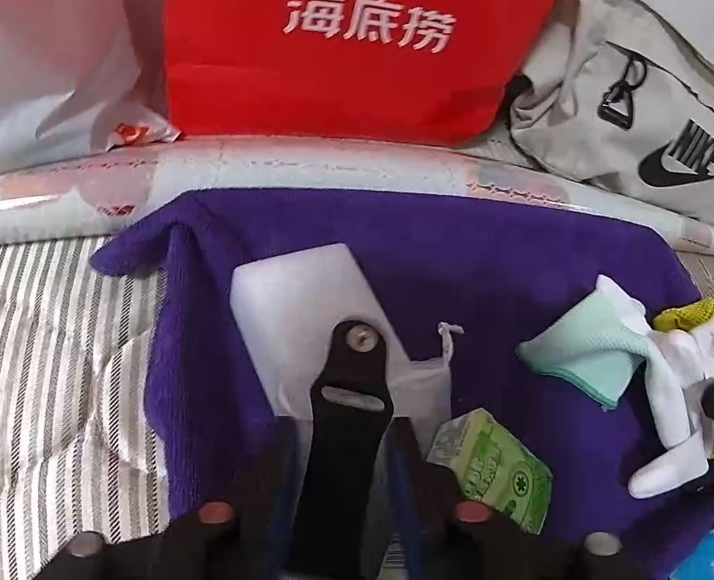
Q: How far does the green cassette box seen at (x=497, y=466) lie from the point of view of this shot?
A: 5.5 inches
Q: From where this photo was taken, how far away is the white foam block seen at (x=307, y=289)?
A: 6.4 inches
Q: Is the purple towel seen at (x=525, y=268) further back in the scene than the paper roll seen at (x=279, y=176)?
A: Yes
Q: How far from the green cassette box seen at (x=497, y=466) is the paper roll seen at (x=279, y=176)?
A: 6.1 inches
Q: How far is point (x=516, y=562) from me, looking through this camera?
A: 2.4 inches
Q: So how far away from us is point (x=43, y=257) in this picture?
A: 7.1 inches
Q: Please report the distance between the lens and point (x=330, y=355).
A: 5.7 inches
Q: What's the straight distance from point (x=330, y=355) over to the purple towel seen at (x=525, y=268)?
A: 6.0 inches
